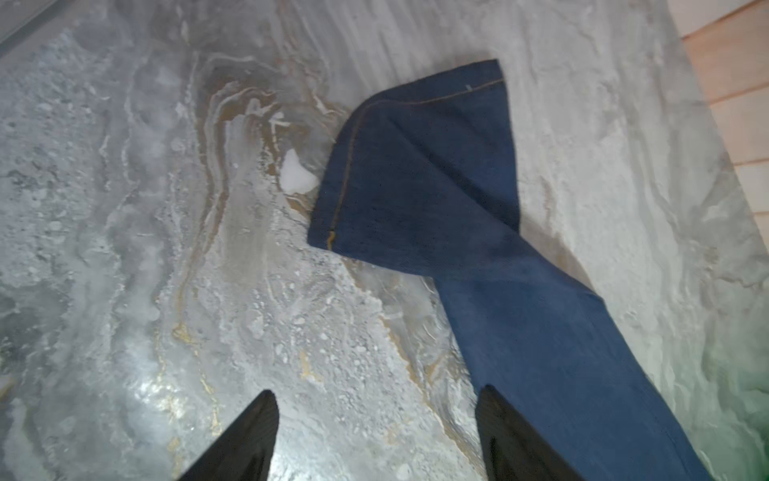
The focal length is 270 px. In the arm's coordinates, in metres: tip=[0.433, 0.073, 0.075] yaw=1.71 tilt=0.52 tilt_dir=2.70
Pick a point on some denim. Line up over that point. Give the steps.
Denim: pixel (417, 209)
Going straight down, the gripper lands at: (340, 340)
Gap right in the picture: about 0.043 m
Gap up in the picture: about 0.070 m
Picture right, in the arm's axes = (cos(yaw), sin(yaw)) = (cos(1.71), sin(1.71)) = (-0.139, 0.990)
Picture up, in the arm's axes = (-sin(yaw), cos(yaw)) = (-0.990, -0.139)
Move = gap right * picture right + gap up * picture up = 0.043 * (-0.139, 0.990) + 0.070 * (-0.990, -0.139) = (-0.075, 0.033) m
Target = tip + move = (0.433, 0.073) + (-0.075, 0.033) = (0.358, 0.106) m
Distance to move = sqrt((-0.075)^2 + 0.033^2) = 0.082 m
Lined up before the move (within 0.02 m)? 0.082 >= 0.02, so no
